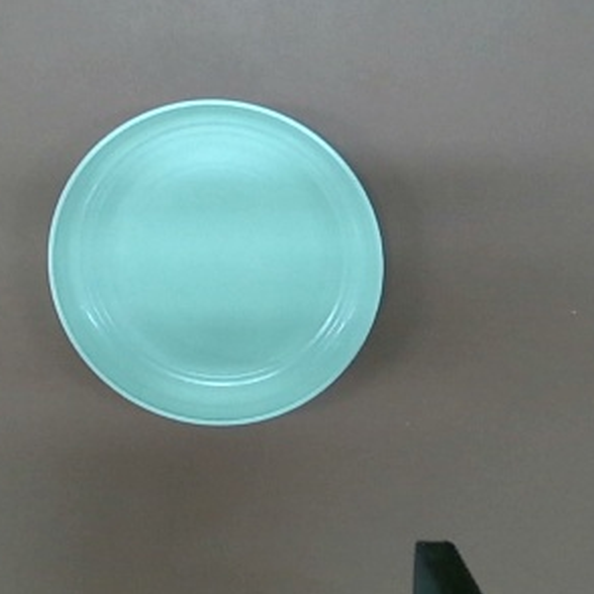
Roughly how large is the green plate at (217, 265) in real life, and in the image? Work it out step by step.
Real span ~ 19.7 cm
Opposite edges: (49, 262), (382, 262)
Apparent span = 382 - 49 = 333 px
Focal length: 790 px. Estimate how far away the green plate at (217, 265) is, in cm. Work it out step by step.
Distance from the camera = focal length * real span / apparent span = 790 * 19.7 / 333 = 46.7 cm
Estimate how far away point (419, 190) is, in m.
0.466
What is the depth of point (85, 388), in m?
0.512
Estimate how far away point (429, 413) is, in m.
0.500
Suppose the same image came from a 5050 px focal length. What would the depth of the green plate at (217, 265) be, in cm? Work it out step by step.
Distance from the camera = focal length * real span / apparent span = 5050 * 19.7 / 333 = 298.8 cm
